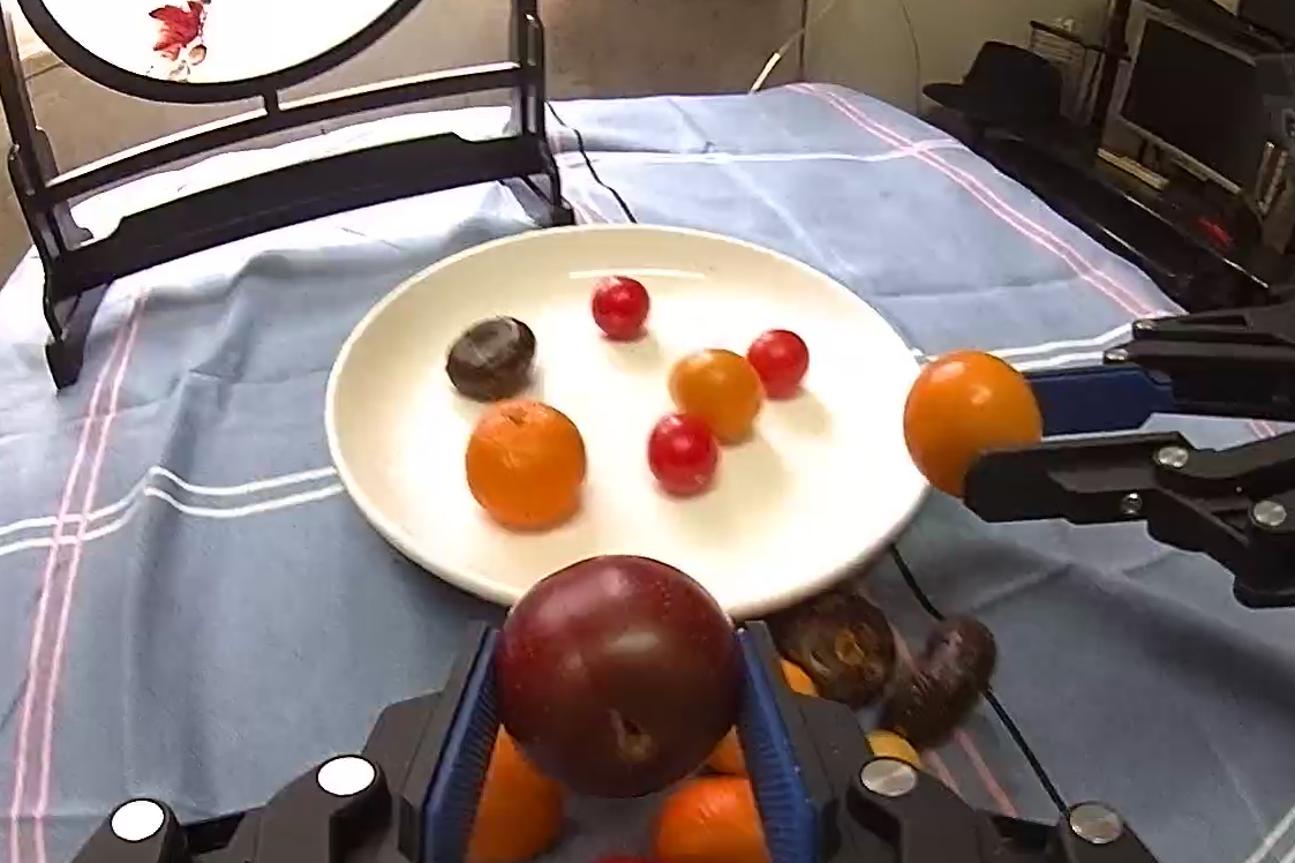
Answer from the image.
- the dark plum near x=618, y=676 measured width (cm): 3.9
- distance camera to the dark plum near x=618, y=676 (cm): 10.1
